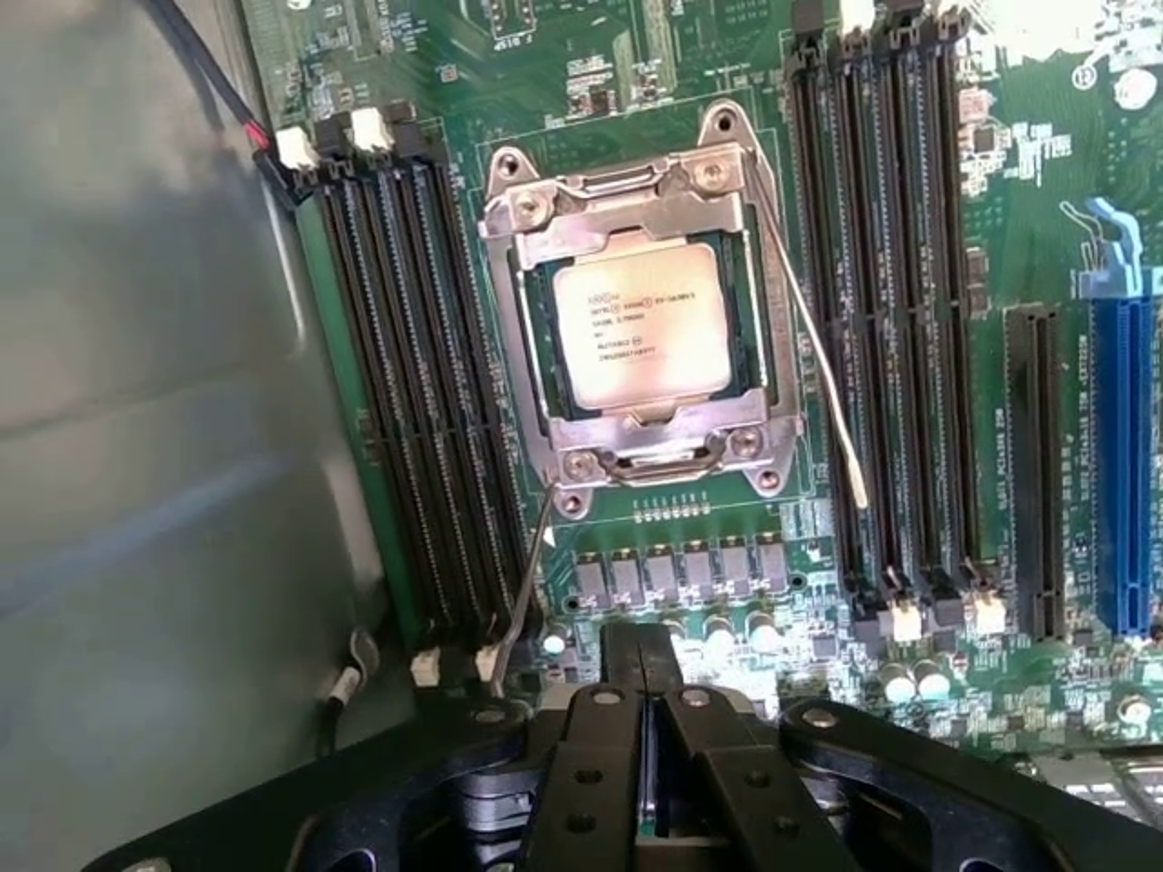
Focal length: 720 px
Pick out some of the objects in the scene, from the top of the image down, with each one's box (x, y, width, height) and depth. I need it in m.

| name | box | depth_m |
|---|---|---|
| green motherboard | [242, 0, 921, 754] | 0.181 |
| black expansion slot | [789, 0, 78, 592] | 0.161 |
| black memory slot | [925, 13, 58, 552] | 0.175 |
| black memory slot | [880, 25, 61, 545] | 0.175 |
| black memory slot | [836, 42, 67, 528] | 0.171 |
| metal CPU socket | [480, 100, 320, 418] | 0.184 |
| black expansion slot | [300, 113, 225, 536] | 0.201 |
| black memory slot | [400, 164, 111, 470] | 0.200 |
| black memory slot | [431, 165, 94, 436] | 0.206 |
| black memory slot | [360, 169, 129, 476] | 0.199 |
| black memory slot | [318, 185, 138, 449] | 0.191 |
| blue expansion slot | [1083, 200, 80, 436] | 0.163 |
| black expansion slot | [1005, 307, 60, 334] | 0.171 |

